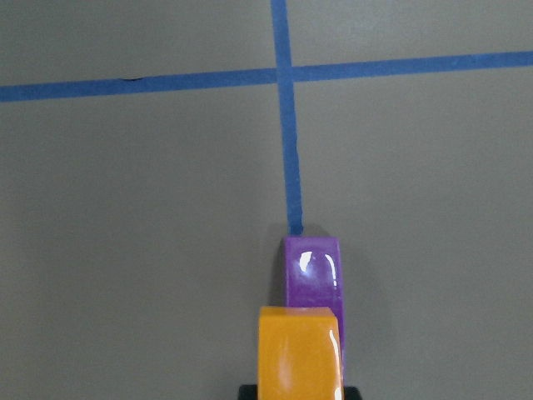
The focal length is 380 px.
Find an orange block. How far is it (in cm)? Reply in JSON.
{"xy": [298, 368], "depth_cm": 14.6}
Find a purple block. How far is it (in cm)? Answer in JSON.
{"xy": [313, 274], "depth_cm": 21.2}
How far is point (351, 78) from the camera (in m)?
0.243
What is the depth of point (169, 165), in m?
0.237
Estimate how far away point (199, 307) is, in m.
0.235
